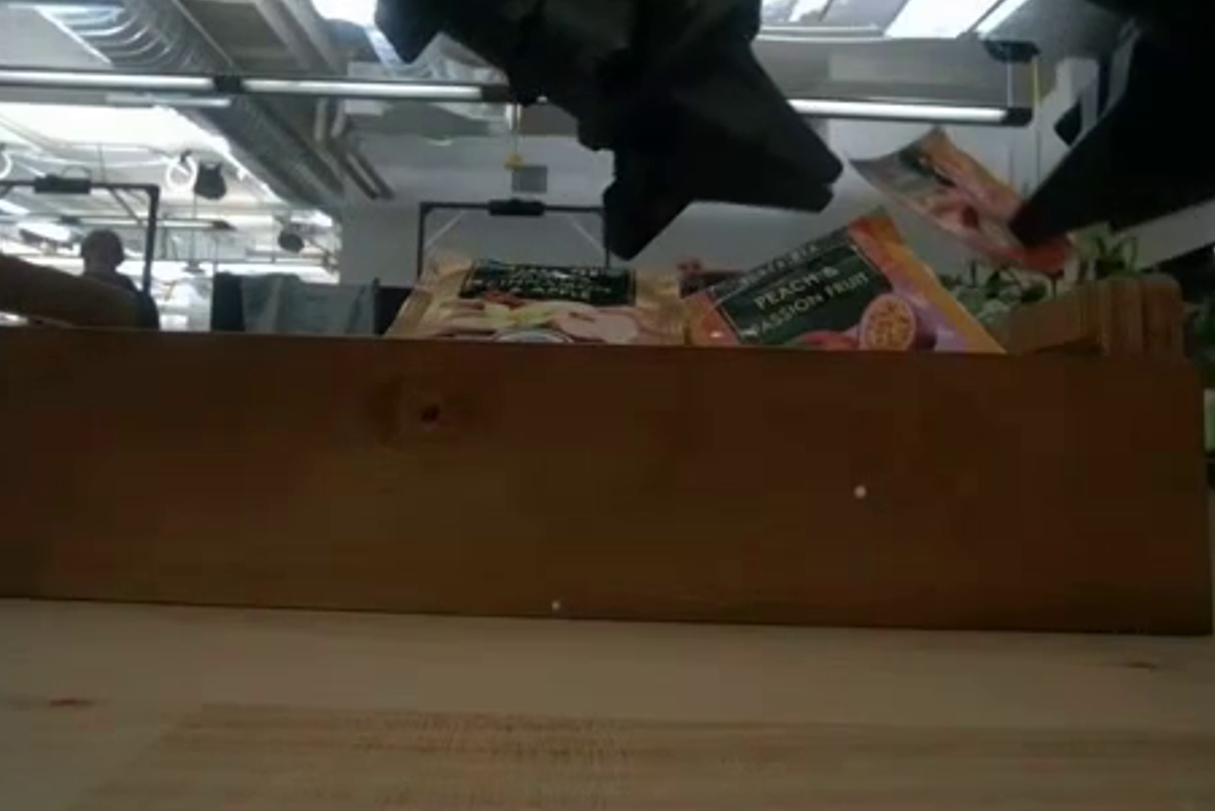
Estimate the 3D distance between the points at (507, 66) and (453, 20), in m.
0.033
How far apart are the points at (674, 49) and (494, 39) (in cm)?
9.3
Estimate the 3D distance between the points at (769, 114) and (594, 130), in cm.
7.5
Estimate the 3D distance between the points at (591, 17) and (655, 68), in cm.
5.1
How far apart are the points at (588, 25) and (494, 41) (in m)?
0.048
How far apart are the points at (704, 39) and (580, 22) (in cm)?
5.3
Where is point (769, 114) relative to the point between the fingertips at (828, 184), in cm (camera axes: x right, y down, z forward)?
-2.4, -2.6, -0.5
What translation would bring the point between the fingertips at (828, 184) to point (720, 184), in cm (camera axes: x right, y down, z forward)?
-3.9, -0.2, 1.3
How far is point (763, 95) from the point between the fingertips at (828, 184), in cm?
4.2
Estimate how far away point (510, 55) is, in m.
0.372
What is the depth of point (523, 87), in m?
0.383
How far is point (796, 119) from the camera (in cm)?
33.4
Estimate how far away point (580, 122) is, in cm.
37.1
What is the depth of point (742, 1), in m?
0.336
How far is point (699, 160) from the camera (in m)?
0.360
